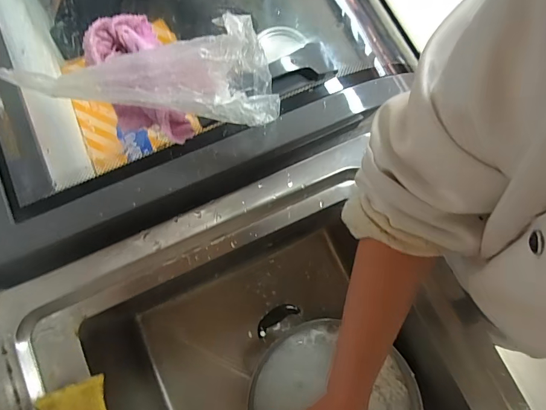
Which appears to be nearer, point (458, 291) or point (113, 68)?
point (113, 68)

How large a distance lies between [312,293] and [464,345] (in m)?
0.277

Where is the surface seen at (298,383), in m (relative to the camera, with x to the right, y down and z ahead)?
(0.040, 0.285, 0.586)

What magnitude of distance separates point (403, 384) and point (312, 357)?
0.153 meters

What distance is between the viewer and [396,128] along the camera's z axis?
11.30 inches

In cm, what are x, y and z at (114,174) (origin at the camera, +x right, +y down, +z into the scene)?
(-19.6, -3.7, 44.7)

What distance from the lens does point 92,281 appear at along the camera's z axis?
1.513 feet

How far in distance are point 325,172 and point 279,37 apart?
1.511ft

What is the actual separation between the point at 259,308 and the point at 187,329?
0.135 m

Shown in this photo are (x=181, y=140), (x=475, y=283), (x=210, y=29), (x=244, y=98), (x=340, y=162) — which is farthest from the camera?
(x=210, y=29)

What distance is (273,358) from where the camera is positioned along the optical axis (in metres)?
0.596

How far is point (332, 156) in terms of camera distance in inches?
20.23

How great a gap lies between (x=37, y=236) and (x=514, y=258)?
1.510 ft

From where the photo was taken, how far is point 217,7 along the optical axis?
36.68 inches

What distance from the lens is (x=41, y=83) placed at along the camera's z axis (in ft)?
1.498

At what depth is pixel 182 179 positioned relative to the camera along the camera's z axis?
443 mm

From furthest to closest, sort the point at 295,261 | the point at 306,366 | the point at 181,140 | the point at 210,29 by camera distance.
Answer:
the point at 210,29, the point at 295,261, the point at 306,366, the point at 181,140

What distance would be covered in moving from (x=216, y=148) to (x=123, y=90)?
4.90 inches

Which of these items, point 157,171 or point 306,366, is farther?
point 306,366

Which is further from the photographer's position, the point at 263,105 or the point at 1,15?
the point at 1,15

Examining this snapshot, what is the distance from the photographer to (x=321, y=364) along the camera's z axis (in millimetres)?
599

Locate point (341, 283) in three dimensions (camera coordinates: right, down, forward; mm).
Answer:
(129, 148, 696)

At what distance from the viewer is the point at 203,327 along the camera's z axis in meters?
0.663
